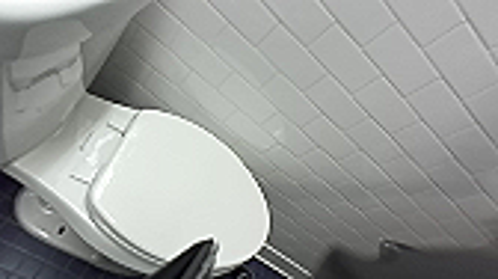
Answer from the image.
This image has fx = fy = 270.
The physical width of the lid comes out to 0.392 m.
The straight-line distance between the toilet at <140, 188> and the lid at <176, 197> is 0.079 m.
